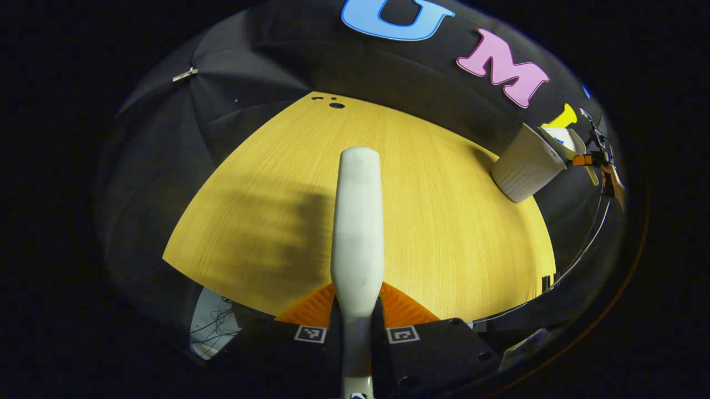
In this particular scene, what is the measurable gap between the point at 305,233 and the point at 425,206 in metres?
0.236

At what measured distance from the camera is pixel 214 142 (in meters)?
0.485

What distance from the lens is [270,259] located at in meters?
0.208

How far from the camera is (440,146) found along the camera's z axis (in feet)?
1.743

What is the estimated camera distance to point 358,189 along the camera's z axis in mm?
132

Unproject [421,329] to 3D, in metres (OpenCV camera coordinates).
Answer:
(0.034, 0.073, 0.063)

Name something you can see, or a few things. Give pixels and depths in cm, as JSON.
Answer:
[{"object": "broom", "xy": [358, 221], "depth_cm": 12.0}]

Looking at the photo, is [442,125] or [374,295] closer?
[374,295]

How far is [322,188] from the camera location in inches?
12.02

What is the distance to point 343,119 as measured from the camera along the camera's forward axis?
49.1 centimetres

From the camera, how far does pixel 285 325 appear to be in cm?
6.6

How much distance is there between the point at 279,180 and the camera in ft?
0.963

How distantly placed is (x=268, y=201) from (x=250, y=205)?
0.102ft

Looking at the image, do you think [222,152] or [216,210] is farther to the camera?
[222,152]

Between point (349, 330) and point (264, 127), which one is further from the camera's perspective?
point (264, 127)

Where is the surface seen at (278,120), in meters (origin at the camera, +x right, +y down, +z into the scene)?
(-0.218, -0.267, 0.424)

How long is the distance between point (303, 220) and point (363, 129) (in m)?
0.357

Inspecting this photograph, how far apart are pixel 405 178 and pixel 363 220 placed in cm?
28.6
